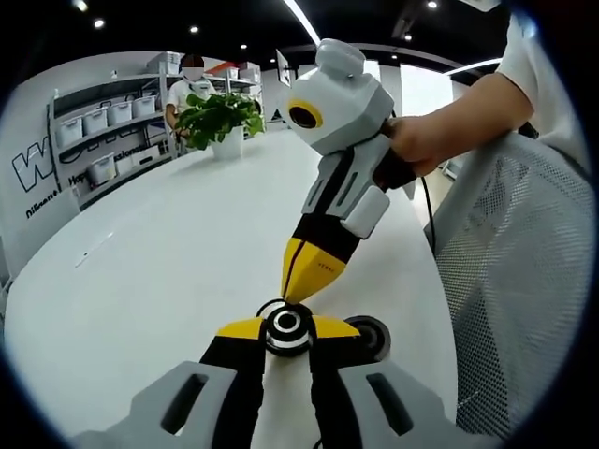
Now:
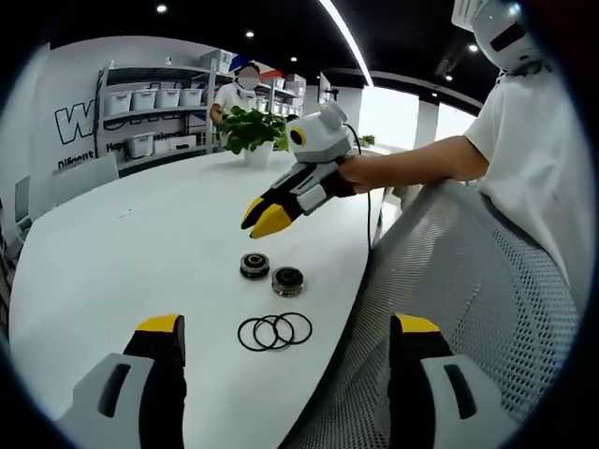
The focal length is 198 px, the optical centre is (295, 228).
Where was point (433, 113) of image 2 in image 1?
[396, 76]
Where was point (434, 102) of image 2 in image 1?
[395, 64]
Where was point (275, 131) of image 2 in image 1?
[243, 113]
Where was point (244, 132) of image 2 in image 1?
[207, 122]
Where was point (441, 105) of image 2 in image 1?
[402, 66]
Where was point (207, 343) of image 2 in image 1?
out of view
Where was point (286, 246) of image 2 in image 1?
hidden
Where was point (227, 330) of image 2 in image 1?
out of view
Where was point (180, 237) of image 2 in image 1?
[147, 289]
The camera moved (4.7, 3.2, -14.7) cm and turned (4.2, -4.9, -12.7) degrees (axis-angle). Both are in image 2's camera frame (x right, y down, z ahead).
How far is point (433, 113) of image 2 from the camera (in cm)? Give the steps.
Match in image 1: (396, 76)
Lens distortion: too large to triangulate
Estimated depth ≈ 379.7 cm
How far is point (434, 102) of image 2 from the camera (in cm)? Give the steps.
Match in image 1: (395, 64)
Lens distortion: too large to triangulate
Estimated depth ≈ 363.8 cm
